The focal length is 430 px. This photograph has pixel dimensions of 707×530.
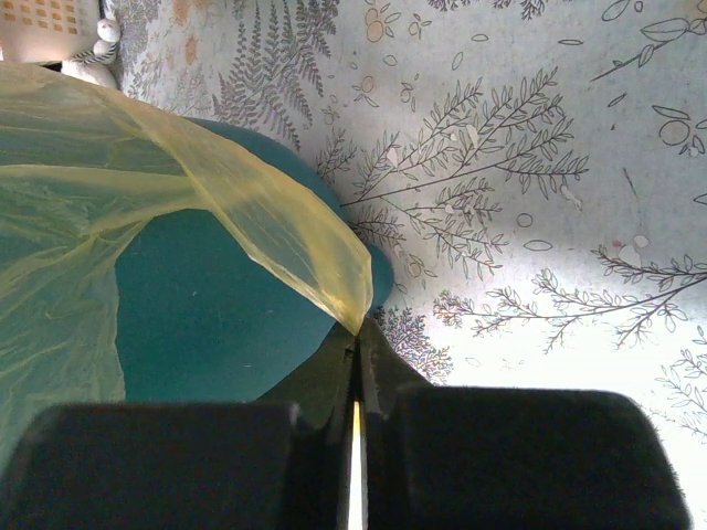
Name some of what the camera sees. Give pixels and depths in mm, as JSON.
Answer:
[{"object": "trash bag", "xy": [255, 211], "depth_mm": 144}]

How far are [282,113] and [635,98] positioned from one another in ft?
0.66

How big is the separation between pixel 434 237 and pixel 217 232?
103mm

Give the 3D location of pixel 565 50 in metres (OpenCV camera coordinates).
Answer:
(0.074, -0.078, 0.149)

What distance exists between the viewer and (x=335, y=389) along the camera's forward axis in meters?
0.08

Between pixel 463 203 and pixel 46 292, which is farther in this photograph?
pixel 463 203

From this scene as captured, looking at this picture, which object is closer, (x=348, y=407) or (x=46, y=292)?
(x=348, y=407)

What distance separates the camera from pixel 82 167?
12.3 cm

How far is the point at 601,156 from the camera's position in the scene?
0.15 metres

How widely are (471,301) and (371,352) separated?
0.10m

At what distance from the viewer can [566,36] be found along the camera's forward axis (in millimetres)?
148

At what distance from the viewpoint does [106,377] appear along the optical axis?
4.70 inches

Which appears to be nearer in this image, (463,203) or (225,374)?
(225,374)

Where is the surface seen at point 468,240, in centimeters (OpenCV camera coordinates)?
(5.0, -1.4, 19.0)

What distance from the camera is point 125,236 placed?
0.13 metres

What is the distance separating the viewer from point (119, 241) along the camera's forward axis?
125 mm

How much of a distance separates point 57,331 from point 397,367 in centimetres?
9.0

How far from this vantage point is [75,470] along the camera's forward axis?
0.03 m
